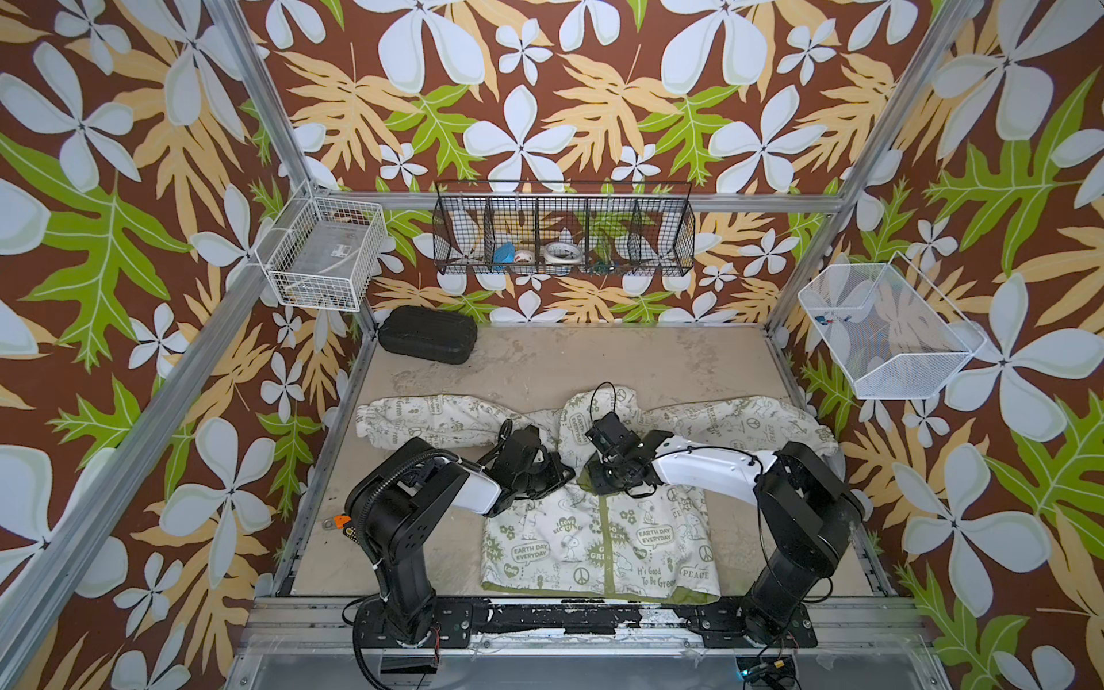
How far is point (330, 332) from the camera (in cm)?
106.8
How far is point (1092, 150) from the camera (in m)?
0.516
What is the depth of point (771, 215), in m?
1.005
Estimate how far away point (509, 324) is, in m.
1.274
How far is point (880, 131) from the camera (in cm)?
83.8
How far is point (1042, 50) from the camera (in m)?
0.576
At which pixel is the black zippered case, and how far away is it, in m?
(439, 335), 1.140 m
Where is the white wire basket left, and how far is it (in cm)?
(325, 252), 88.0 cm
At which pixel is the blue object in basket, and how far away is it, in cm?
(504, 254), 94.7 cm
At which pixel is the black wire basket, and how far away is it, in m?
(648, 228), 0.994 m
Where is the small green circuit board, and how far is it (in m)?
(761, 671), 0.750 m
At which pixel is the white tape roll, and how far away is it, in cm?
(554, 252), 100.1 cm
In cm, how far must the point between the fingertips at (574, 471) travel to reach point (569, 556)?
17.7
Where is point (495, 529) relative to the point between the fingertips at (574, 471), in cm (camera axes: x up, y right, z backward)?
-9.8, -16.5, 7.8
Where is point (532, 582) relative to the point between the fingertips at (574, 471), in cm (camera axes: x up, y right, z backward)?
-17.5, -8.7, 13.8
